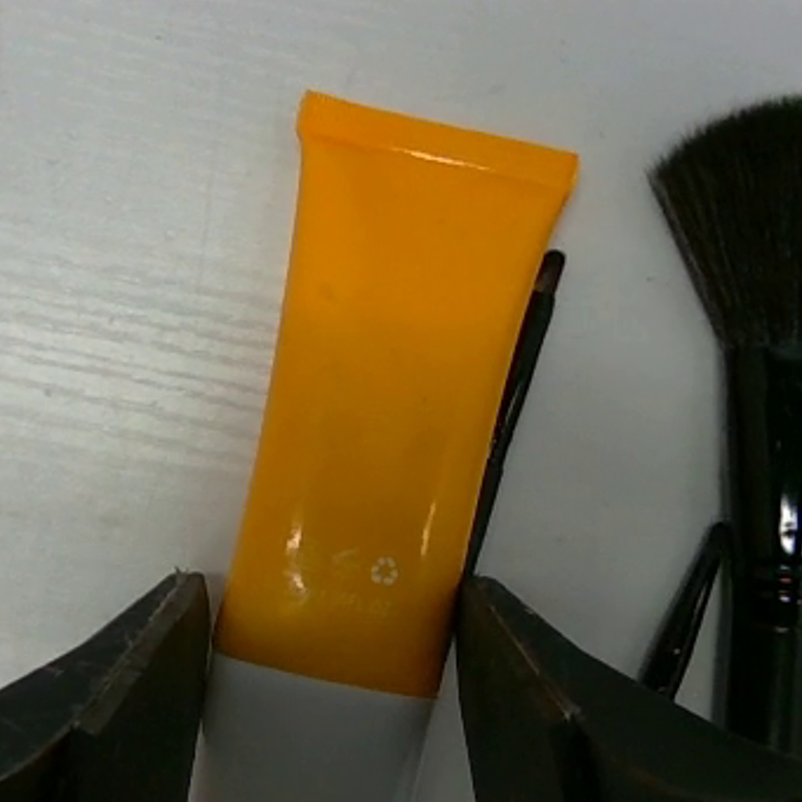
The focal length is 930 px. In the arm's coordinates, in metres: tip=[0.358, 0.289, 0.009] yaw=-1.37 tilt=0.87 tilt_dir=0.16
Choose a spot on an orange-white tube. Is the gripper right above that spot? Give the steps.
Orange-white tube: at (384, 471)
Going straight down, the gripper lands at: (328, 596)
Gap right in the picture ≈ 0.007 m
Gap up in the picture ≈ 0.021 m
Picture right, in the arm's axes = (cos(yaw), sin(yaw)) = (cos(-1.37), sin(-1.37)) = (0.199, -0.980)
Picture up, in the arm's axes = (-sin(yaw), cos(yaw)) = (0.980, 0.199)
Move = gap right × picture right + gap up × picture up = 0.007 × (0.199, -0.980) + 0.021 × (0.980, 0.199) = (0.022, -0.003) m
Target = tip + move = (0.358, 0.289) + (0.022, -0.003) = (0.380, 0.286) m
Length of the move = √(0.022² + (-0.003)²) = 0.022 m
Lined up (within 0.02 m)? 0.022 ≥ 0.02, so no
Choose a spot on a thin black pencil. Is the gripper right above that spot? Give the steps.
Thin black pencil: at (511, 424)
Going straight down, the gripper lands at: (328, 596)
Gap right in the picture ≈ 0.030 m
Gap up in the picture ≈ 0.029 m
Picture right, in the arm's axes = (cos(yaw), sin(yaw)) = (cos(-1.37), sin(-1.37)) = (0.199, -0.980)
Picture up, in the arm's axes = (-sin(yaw), cos(yaw)) = (0.980, 0.199)
Move = gap right × picture right + gap up × picture up = 0.030 × (0.199, -0.980) + 0.029 × (0.980, 0.199) = (0.034, -0.024) m
Target = tip + move = (0.358, 0.289) + (0.034, -0.024) = (0.392, 0.265) m
Length of the move = √(0.034² + (-0.024)²) = 0.042 m
Lined up (within 0.02 m)? 0.042 ≥ 0.02, so no
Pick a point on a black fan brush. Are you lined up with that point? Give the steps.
Black fan brush: at (796, 212)
Going straight down, the gripper lands at: (328, 596)
Gap right in the picture ≈ 0.074 m
Gap up in the picture ≈ 0.061 m
Picture right, in the arm's axes = (cos(yaw), sin(yaw)) = (cos(-1.37), sin(-1.37)) = (0.199, -0.980)
Picture up, in the arm's axes = (-sin(yaw), cos(yaw)) = (0.980, 0.199)
Move = gap right × picture right + gap up × picture up = 0.074 × (0.199, -0.980) + 0.061 × (0.980, 0.199) = (0.075, -0.060) m
Target = tip + move = (0.358, 0.289) + (0.075, -0.060) = (0.433, 0.229) m
Length of the move = √(0.075² + (-0.060)²) = 0.096 m
Lined up (within 0.02 m)? 0.096 ≥ 0.02, so no
